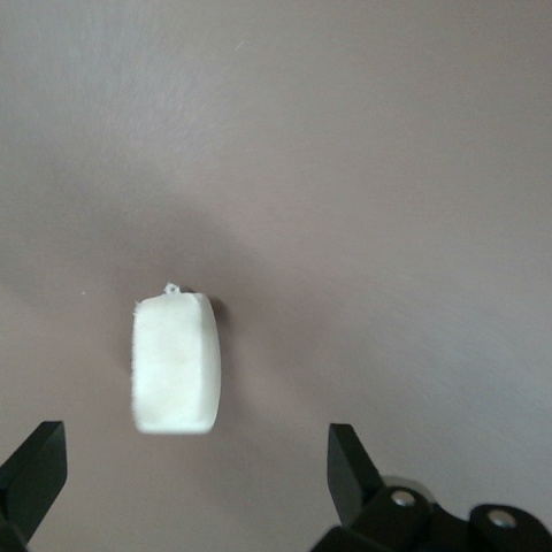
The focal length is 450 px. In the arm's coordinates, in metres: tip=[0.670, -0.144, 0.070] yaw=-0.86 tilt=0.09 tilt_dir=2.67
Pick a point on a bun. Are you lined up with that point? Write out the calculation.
Bun: pixel (177, 362)
Where the gripper would land: (210, 401)
Error right in the picture ≈ -0.015 m
Error up in the picture ≈ 0.019 m
Picture right, in the arm's axes = (cos(yaw), sin(yaw)) = (cos(-0.86), sin(-0.86)) = (0.652, -0.758)
Picture up, in the arm's axes = (-sin(yaw), cos(yaw)) = (0.758, 0.652)
Move = error right × picture right + error up × picture up = -0.015 × (0.652, -0.758) + 0.019 × (0.758, 0.652) = (0.005, 0.024) m
New position = tip + move = (0.670, -0.144) + (0.005, 0.024) = (0.675, -0.120) m
Length of the move = √(0.005² + 0.024²) = 0.025 m
Lined up (within 0.02 m)? 0.025 ≥ 0.02, so no
